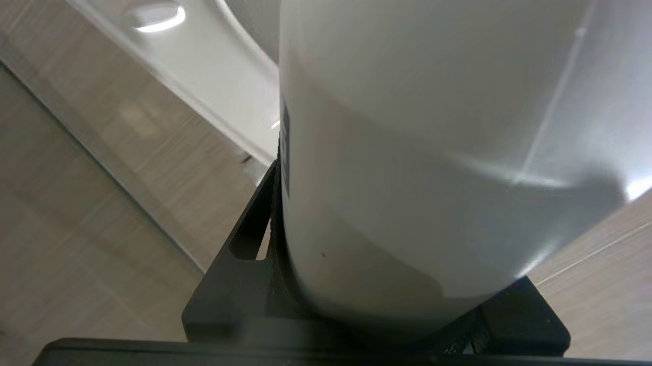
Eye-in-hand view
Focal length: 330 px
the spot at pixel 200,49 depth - 26 cm
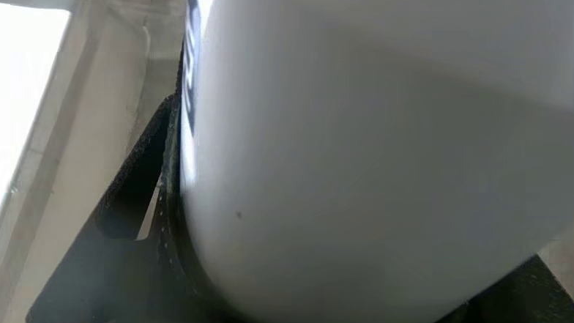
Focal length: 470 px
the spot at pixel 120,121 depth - 61 cm
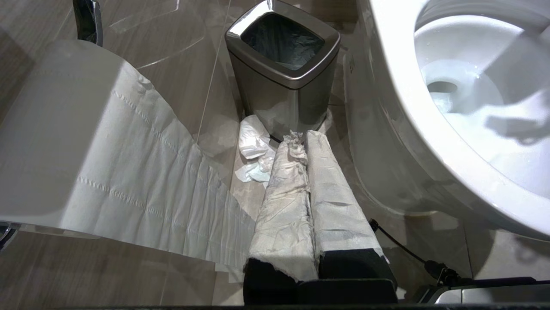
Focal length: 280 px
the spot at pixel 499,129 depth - 51 cm
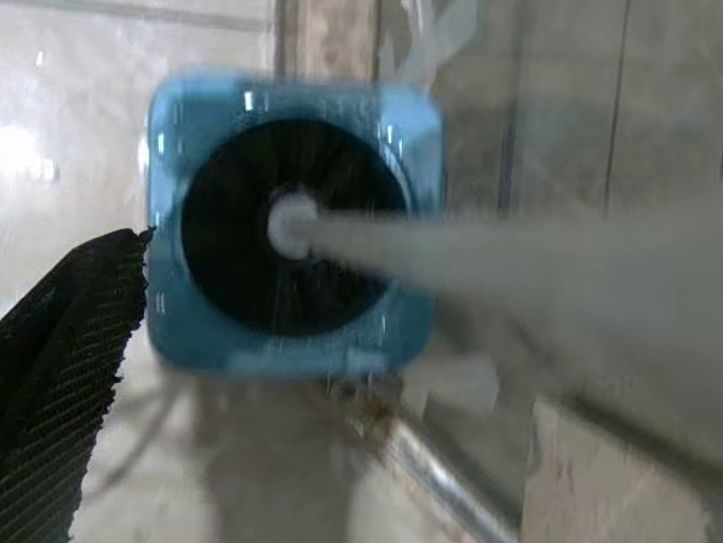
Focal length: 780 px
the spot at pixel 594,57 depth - 46 cm
